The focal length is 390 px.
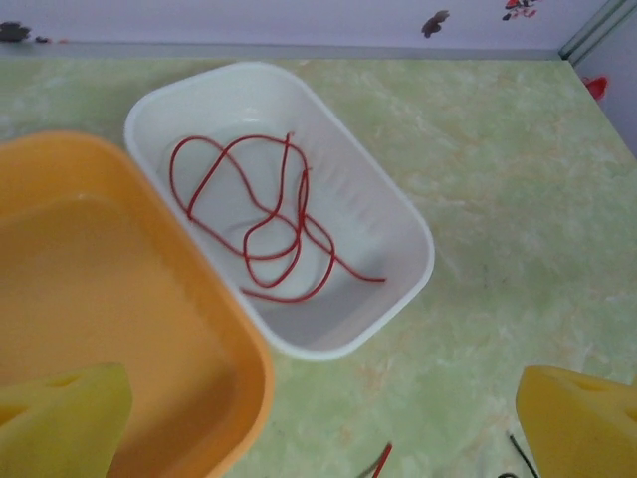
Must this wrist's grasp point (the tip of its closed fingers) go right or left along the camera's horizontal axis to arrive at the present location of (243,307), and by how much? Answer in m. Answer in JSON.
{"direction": "left", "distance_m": 0.049}

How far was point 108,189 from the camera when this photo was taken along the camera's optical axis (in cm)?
30.2

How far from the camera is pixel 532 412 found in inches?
3.47

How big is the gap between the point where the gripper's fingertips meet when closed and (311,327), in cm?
22.7

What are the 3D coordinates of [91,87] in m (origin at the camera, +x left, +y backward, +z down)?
(0.211, -0.360, -0.141)

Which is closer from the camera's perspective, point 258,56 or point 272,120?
point 272,120

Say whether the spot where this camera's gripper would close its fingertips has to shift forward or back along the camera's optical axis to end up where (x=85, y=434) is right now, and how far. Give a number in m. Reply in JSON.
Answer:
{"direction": "back", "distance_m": 0.017}

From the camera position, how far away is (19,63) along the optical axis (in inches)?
13.74

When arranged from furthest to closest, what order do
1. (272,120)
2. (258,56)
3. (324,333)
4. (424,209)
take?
(258,56) > (424,209) > (272,120) > (324,333)

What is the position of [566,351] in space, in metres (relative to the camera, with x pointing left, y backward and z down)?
(-0.249, -0.388, 0.112)

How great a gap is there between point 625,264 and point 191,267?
49.9cm

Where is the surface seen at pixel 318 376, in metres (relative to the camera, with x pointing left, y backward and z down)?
(0.000, -0.308, 0.109)

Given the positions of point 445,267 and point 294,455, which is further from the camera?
point 445,267

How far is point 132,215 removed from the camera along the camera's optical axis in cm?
30.5

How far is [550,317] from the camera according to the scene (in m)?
0.400

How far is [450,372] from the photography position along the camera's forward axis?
342mm

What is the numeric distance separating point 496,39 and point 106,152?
0.583m

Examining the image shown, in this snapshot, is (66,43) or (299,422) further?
(66,43)

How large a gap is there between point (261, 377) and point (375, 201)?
0.592ft

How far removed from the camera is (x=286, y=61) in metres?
0.445

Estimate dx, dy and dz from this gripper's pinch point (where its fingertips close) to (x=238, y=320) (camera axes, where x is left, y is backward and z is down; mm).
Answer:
(51, -149, 21)

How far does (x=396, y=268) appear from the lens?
1.142ft

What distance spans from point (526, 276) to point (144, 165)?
38.0cm

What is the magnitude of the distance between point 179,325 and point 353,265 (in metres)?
0.155

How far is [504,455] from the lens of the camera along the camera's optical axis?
324 mm

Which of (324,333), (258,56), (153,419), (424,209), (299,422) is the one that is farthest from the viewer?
(258,56)

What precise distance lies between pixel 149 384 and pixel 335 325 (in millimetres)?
146
